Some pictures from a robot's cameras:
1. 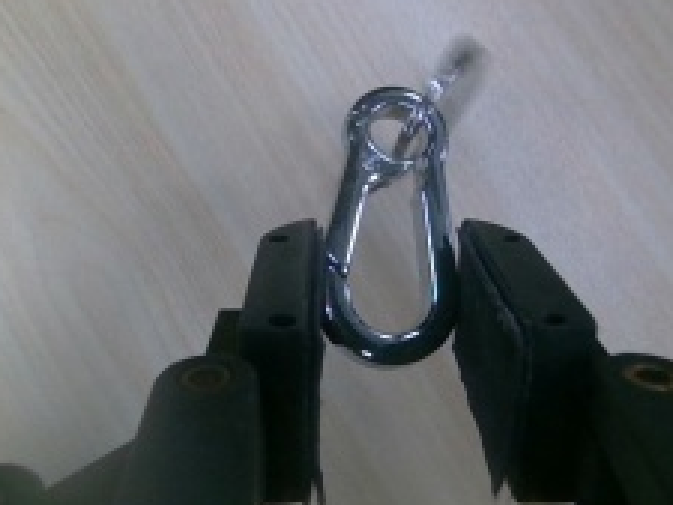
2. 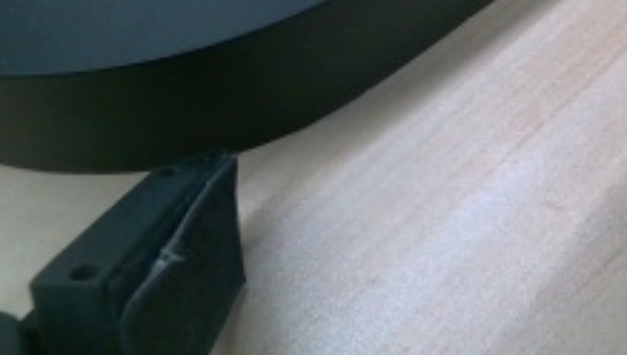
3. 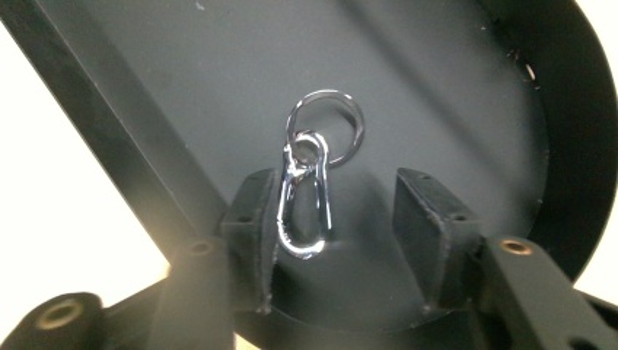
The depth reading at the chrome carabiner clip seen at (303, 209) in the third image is 13 centimeters.
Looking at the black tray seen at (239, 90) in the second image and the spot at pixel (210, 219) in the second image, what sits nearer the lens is the spot at pixel (210, 219) in the second image.
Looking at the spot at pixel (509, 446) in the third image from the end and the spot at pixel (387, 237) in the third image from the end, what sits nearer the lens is the spot at pixel (509, 446) in the third image from the end.
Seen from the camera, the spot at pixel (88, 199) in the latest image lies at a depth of 13 centimeters.
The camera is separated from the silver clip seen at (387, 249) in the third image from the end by 15 centimeters.
